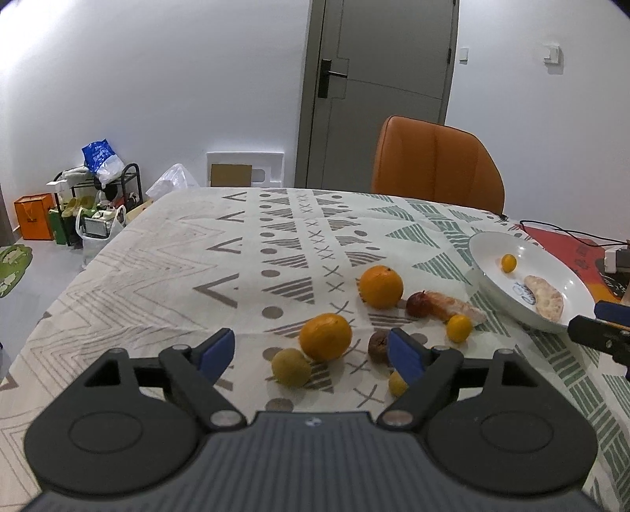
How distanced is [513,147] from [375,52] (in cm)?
92.3

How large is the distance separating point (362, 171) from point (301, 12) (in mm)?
1050

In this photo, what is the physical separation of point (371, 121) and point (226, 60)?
91.0cm

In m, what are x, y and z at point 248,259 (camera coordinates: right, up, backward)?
(-0.070, 0.003, -0.312)

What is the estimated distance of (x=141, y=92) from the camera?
1306 mm

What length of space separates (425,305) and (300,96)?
1.543 meters

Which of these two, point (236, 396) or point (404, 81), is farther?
point (404, 81)

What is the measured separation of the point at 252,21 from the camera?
1.177 m

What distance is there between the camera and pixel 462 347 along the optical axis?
234 millimetres

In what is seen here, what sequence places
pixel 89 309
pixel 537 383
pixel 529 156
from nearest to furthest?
1. pixel 537 383
2. pixel 89 309
3. pixel 529 156

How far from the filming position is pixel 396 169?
708mm

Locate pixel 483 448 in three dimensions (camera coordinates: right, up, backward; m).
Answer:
(0.035, -0.038, -0.044)

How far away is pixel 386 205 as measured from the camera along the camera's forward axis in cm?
50.2

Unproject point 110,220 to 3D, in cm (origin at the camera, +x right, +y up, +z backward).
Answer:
(-110.1, 23.2, -130.8)

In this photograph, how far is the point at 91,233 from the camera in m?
1.312

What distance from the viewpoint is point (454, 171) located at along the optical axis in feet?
2.623

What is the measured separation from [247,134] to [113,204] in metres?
0.942

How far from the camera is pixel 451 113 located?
146.7 cm

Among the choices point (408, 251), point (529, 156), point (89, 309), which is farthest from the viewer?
point (529, 156)

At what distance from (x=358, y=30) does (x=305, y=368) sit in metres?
1.752

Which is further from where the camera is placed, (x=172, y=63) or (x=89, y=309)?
(x=172, y=63)

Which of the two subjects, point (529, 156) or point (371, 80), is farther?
point (371, 80)

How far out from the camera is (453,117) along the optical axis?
1458mm
